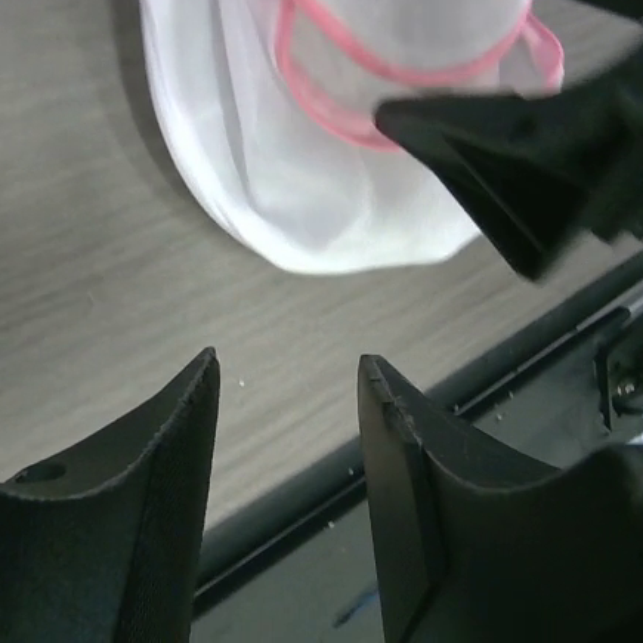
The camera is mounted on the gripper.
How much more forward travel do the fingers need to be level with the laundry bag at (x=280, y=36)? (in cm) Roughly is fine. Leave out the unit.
12

